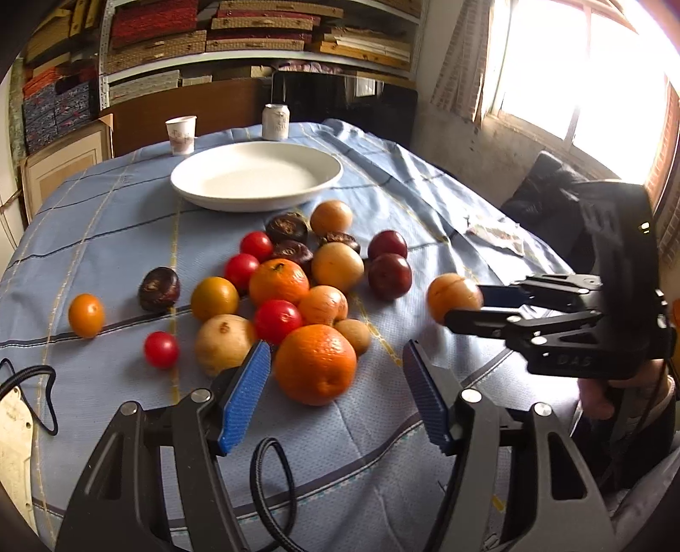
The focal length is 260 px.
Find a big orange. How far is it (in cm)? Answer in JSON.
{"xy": [315, 361], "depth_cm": 12.8}
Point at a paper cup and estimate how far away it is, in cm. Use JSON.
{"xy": [182, 127], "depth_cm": 41.8}
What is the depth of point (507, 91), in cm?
102.0
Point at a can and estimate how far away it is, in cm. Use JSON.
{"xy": [275, 116], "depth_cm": 50.8}
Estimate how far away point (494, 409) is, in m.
0.063
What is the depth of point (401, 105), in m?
1.375
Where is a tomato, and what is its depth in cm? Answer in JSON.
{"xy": [277, 317], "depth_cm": 15.4}
